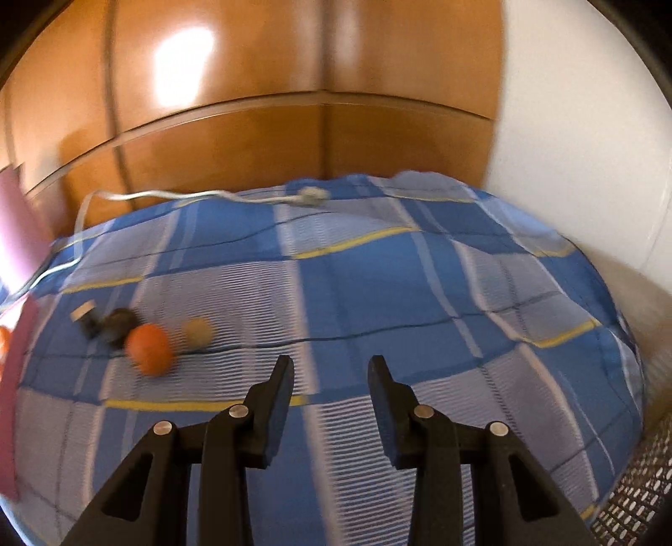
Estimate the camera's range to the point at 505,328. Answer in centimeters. 19.0 cm
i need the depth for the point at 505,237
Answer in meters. 0.320 m
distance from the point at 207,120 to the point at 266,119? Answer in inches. 4.1 in
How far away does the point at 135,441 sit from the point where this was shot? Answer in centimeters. 11.7 cm
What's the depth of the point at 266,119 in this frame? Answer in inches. 13.9 in
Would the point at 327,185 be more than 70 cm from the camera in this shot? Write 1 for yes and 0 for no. 0
